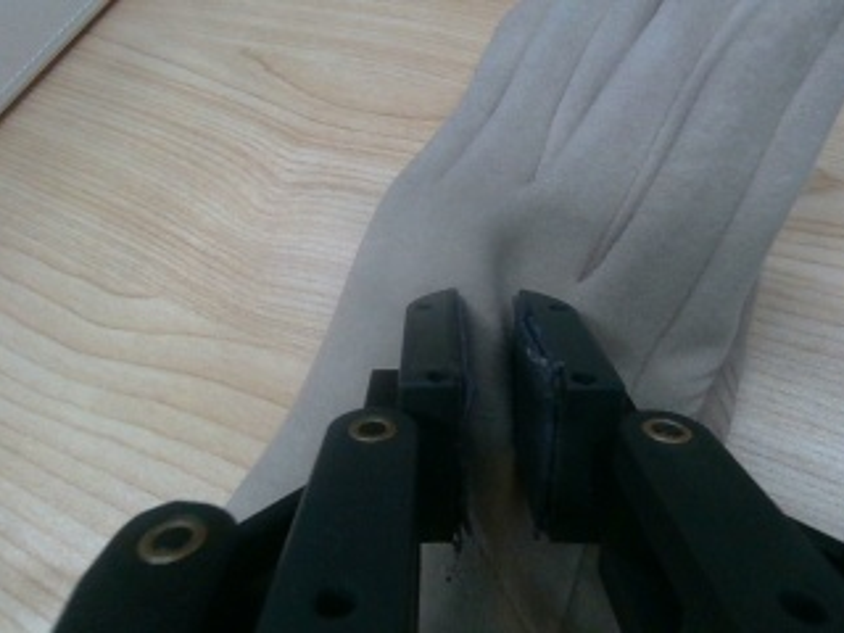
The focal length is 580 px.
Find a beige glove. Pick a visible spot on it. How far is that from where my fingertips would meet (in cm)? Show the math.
Where the fingertips would meet: at (474, 349), depth ≈ 11.2 cm
Beige glove: at (602, 183), depth ≈ 12.3 cm
Ahead = object depth - fingertip depth = 12.3 - 11.2 = 1.1 cm
Right of the fingertips ≈ 2.9 cm
Down from the fingertips ≈ -3.5 cm
Distance = √(ahead² + right² + down²) = √(1.1² + 2.9² + (-3.5)²) = 4.7 cm
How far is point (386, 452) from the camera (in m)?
0.07
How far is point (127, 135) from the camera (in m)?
0.19
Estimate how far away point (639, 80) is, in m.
0.14
